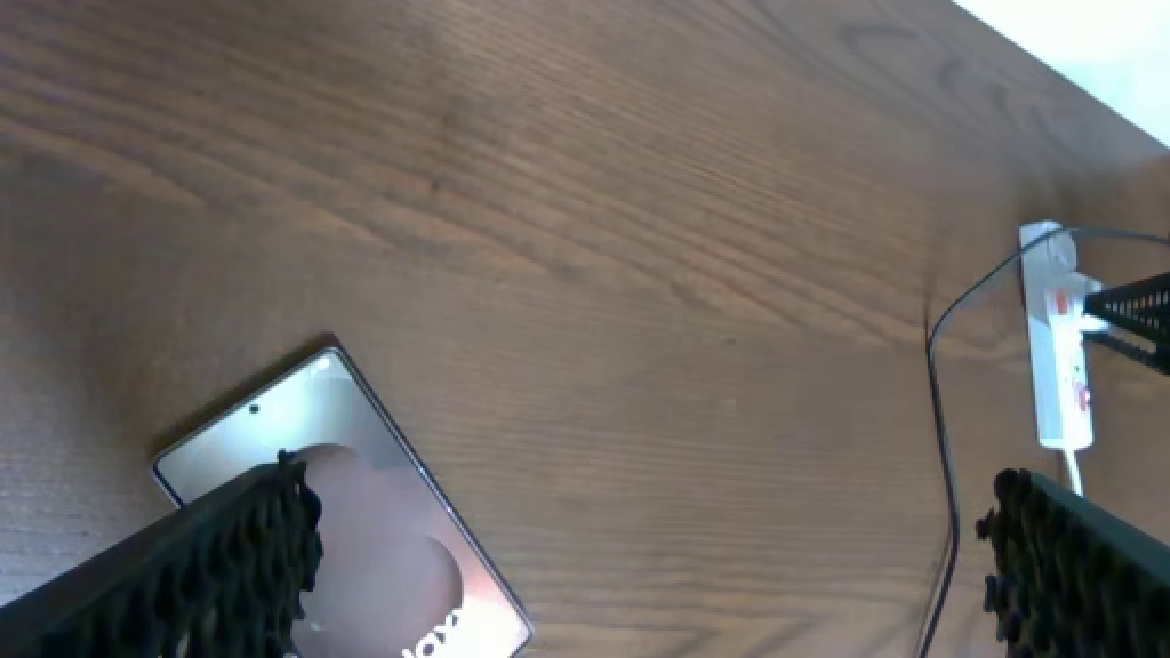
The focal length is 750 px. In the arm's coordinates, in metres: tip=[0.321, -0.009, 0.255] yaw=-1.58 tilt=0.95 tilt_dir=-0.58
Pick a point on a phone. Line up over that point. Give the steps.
Phone: pixel (412, 599)
Going straight down, the gripper lands at: (264, 478)
Error right in the image ≈ 0.063 m
Error up in the image ≈ -0.048 m
Image right, in the arm's axes = (cos(yaw), sin(yaw)) = (cos(-1.58), sin(-1.58)) = (-0.009, -1.000)
Image up, in the arm's axes = (-sin(yaw), cos(yaw)) = (1.000, -0.009)
Move = error right × image right + error up × image up = 0.063 × (-0.009, -1.000) + (-0.048) × (1.000, -0.009) = (-0.049, -0.063) m
New position = tip + move = (0.321, -0.009) + (-0.049, -0.063) = (0.272, -0.072) m
Distance to move = √((-0.049)² + (-0.063)²) = 0.080 m
Lined up before moving (within 0.02 m)? 0.080 ≥ 0.02, so no
